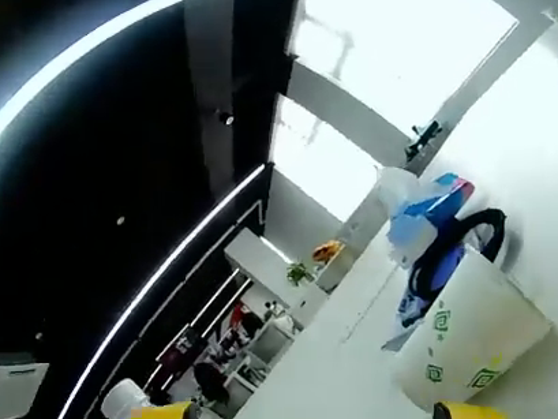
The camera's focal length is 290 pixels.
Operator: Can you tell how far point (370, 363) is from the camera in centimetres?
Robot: 29.8
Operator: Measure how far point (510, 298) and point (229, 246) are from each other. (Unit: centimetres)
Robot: 551.4
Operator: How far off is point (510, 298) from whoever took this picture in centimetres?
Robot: 9.5
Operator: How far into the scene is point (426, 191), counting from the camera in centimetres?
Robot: 34.8
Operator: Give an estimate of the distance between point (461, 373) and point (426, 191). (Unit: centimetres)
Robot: 28.7
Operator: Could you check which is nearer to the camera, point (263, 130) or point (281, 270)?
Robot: point (263, 130)
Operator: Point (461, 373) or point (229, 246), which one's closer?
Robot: point (461, 373)
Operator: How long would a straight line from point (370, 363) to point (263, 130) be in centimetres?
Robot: 415.3
